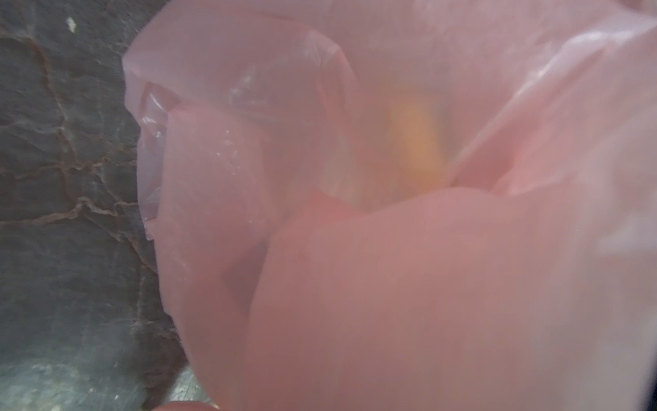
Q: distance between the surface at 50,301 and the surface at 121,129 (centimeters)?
7.2 centimeters.
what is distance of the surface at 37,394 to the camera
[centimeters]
11.1 centimeters.
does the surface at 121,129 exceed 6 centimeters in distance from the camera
Yes.
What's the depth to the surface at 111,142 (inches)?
4.9 inches.
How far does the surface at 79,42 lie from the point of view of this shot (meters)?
0.123 meters.
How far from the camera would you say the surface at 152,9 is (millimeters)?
136 millimeters.
